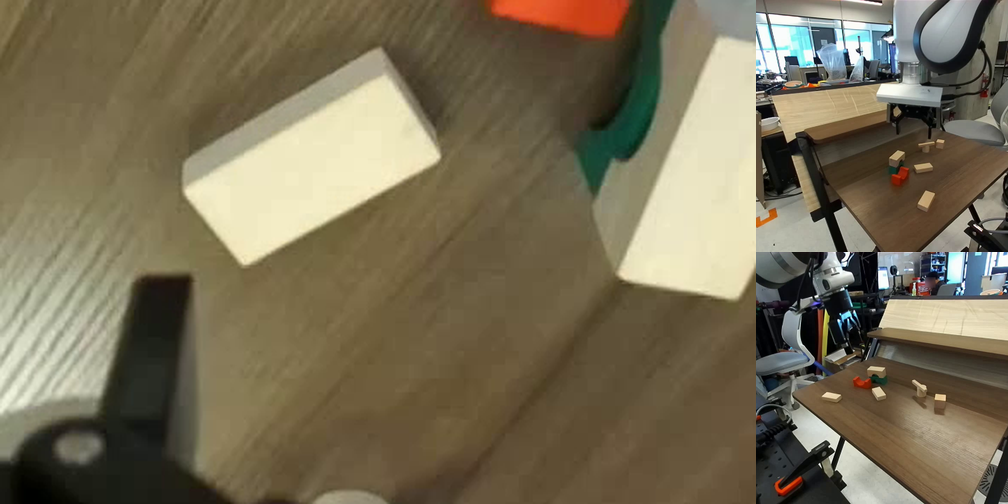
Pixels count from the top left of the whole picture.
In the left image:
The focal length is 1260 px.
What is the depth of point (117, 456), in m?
0.109
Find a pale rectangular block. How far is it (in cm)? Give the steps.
Pixel: (313, 158)
Endpoints: (205, 221), (415, 100)
Size in the image = sqrt((415 - 205)**2 + (221 - 100)**2) = 242 px
Real size ~ 6.2 cm
Depth = focal length * real size / size in the image = 1260 * 6.2 / 242 = 32.3 cm
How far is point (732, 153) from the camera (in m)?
0.285
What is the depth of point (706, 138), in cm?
28.3
